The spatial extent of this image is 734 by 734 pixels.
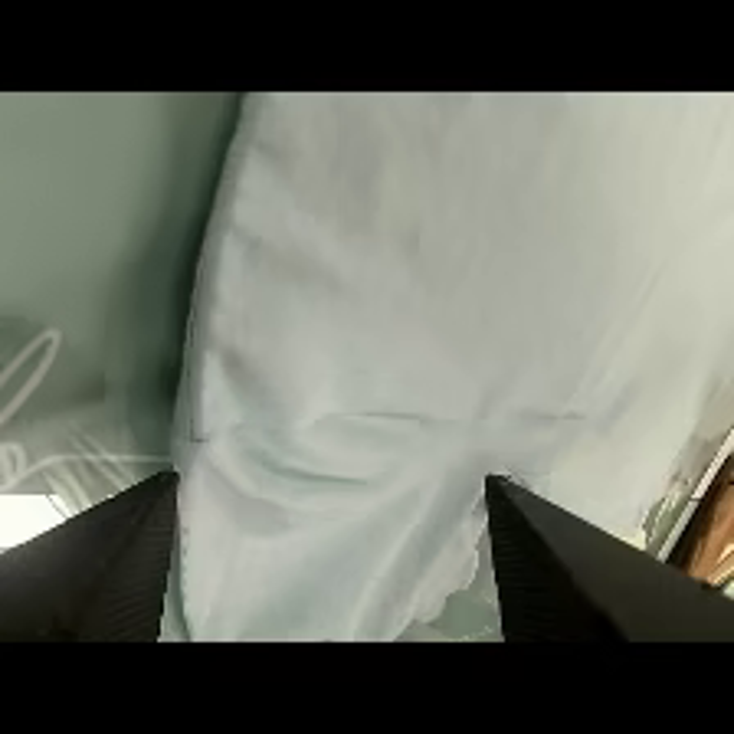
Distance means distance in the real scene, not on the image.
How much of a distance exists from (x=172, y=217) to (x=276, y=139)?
3.2 centimetres

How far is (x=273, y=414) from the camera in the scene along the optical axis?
0.227 meters

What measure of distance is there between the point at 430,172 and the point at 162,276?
95 mm

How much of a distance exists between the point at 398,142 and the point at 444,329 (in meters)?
0.085

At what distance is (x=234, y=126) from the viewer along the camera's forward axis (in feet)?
0.552

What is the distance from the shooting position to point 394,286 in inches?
9.61

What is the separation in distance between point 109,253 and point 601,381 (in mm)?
349

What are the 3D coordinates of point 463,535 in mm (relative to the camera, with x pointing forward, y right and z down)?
(390, 60, 77)

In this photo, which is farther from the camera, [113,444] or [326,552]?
[326,552]

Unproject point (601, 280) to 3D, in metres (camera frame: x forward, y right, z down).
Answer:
(0.376, 0.124, -0.048)

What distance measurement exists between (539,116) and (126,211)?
0.161 metres

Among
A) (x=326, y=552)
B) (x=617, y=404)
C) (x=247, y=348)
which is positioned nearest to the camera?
(x=247, y=348)

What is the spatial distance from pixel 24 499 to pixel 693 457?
2.418 feet

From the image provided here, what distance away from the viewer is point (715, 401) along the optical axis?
729 mm

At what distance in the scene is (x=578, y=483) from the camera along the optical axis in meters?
0.508

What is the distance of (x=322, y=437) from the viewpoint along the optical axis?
0.828ft

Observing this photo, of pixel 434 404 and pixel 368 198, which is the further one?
pixel 434 404

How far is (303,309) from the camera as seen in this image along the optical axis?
0.215 metres

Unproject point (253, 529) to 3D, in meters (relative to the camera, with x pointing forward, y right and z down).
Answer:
(0.246, -0.027, 0.047)

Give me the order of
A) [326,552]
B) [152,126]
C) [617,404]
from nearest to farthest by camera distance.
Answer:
[152,126], [326,552], [617,404]

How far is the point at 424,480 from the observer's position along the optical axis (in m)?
0.326

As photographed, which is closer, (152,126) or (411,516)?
(152,126)

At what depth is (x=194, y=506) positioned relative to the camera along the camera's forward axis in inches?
8.58
